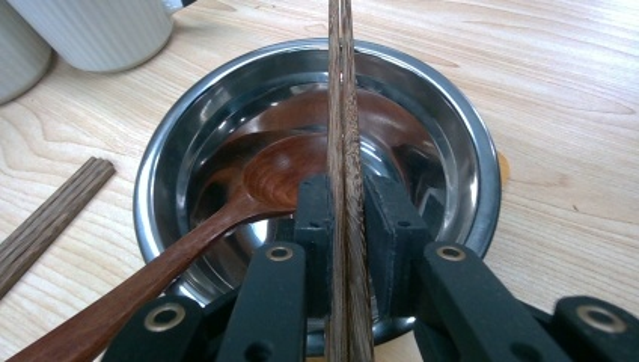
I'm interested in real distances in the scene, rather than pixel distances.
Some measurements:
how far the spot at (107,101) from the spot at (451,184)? Approx. 22.3 cm
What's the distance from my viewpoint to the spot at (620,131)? Approx. 17.7 cm
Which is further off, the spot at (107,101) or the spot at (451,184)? The spot at (107,101)
